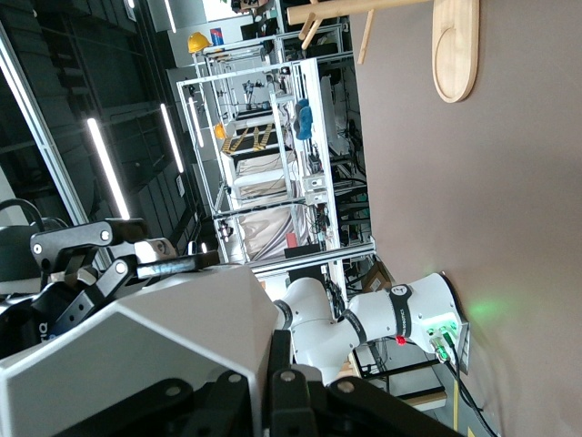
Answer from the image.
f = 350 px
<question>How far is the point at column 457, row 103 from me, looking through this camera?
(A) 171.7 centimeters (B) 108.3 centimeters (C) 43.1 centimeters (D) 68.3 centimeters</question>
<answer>D</answer>
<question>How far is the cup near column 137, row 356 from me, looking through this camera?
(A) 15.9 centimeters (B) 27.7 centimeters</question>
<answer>A</answer>
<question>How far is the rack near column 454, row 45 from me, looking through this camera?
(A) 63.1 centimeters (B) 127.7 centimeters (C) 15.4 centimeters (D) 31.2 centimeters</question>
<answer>A</answer>
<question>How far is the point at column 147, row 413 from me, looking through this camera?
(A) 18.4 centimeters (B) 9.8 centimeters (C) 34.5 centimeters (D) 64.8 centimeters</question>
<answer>B</answer>
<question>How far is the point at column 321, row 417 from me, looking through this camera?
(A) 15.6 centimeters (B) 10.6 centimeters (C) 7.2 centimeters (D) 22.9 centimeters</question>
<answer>B</answer>
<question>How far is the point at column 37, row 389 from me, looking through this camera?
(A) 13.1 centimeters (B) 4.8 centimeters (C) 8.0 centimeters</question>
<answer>A</answer>
